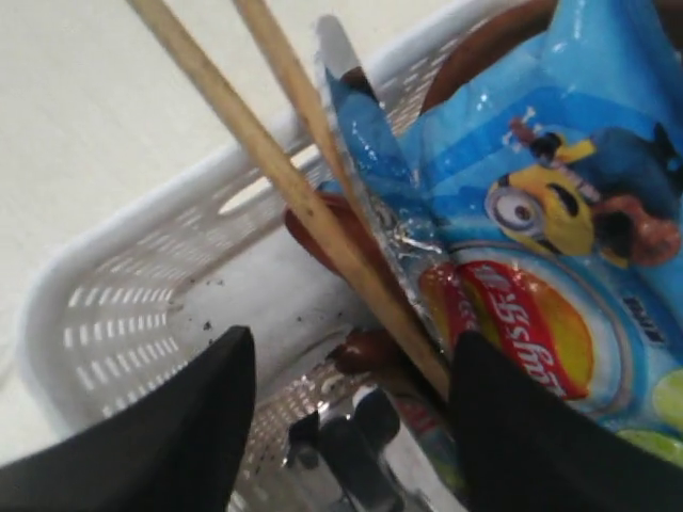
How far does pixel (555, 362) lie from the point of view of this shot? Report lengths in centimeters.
13.2 centimeters

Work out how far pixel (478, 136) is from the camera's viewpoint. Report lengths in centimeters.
11.1 centimeters

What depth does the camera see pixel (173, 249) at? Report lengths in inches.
5.4 inches

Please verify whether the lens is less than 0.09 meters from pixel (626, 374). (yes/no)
no

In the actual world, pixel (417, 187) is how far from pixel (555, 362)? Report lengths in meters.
0.056 meters

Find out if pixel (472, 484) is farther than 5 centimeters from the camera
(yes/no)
yes

